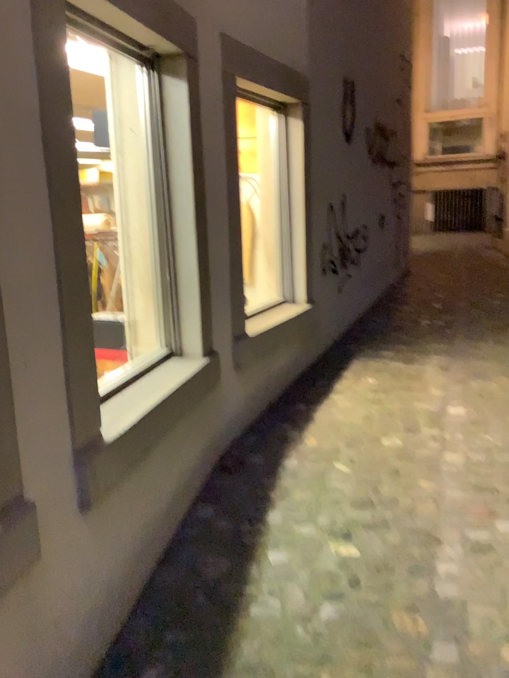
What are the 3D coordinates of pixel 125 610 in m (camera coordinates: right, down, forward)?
(-0.39, 0.82, 1.96)

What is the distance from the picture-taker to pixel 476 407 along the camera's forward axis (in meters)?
3.29

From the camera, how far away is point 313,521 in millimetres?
2363

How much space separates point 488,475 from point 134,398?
4.86ft

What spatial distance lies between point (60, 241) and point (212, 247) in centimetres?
127

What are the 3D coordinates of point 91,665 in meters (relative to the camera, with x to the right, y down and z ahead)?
(-0.43, 0.87, 1.74)

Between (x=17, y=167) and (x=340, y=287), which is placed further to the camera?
(x=340, y=287)

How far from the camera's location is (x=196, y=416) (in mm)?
2605

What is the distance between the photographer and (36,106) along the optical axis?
1436 mm

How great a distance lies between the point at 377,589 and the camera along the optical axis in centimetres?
200

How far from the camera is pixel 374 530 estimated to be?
2.29 meters

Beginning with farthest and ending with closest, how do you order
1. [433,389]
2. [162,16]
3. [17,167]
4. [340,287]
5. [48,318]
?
[340,287], [433,389], [162,16], [48,318], [17,167]

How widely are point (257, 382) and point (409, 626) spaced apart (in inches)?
62.9

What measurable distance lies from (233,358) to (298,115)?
5.69ft

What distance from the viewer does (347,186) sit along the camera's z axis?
4.64 m

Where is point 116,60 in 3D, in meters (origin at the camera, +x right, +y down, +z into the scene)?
(-0.54, -1.09, 2.53)

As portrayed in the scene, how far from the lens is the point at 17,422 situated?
4.62 ft

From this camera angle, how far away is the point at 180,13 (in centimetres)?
233

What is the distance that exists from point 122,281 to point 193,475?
0.84 m

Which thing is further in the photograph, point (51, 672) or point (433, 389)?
point (433, 389)

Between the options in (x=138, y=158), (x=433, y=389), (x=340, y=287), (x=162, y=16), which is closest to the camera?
(x=162, y=16)

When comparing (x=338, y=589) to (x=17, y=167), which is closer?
(x=17, y=167)

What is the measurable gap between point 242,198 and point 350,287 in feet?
5.93
